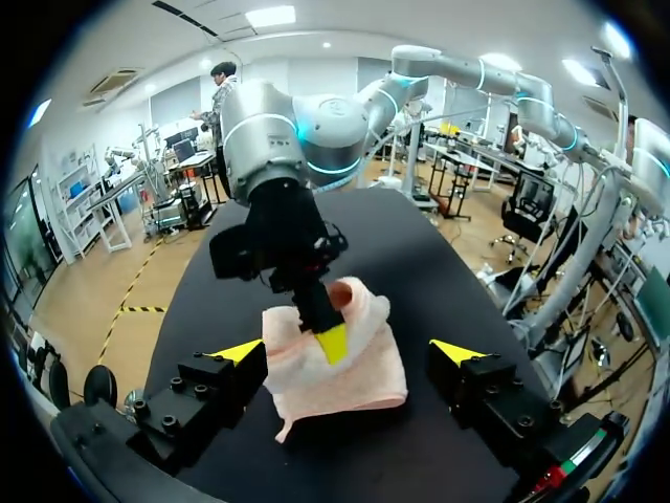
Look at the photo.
**Question:** Which lies at the greater depth: the surface at [531, 215] or the surface at [371, 281]? Tell me briefly.
**Answer:** the surface at [531, 215]

**Question:** Please give distance of the surface at [529, 322] from the surface at [531, 215]. Tell me briefly.
**Answer:** Around 1.24m.

**Question:** Which is the far one, the surface at [180, 137] or the surface at [181, 319]? Tell me briefly.
**Answer:** The surface at [180, 137], by depth.

**Question:** I'd like the distance from the camera to the surface at [386, 181]. Tell me briefly.
**Answer:** Approximately 2.70m.

**Question:** Range to the surface at [290, 78]? Tell me briefly.
**Answer:** Estimated at 3.02m.

**Question:** Estimate how far from the lens the surface at [529, 322] is. Tell me briefly.
**Answer:** Close to 0.87m.

**Question:** Please give distance of the surface at [371, 281] from the surface at [181, 319]. Answer in a sentence.
**Answer:** The distance is about 0.38m.

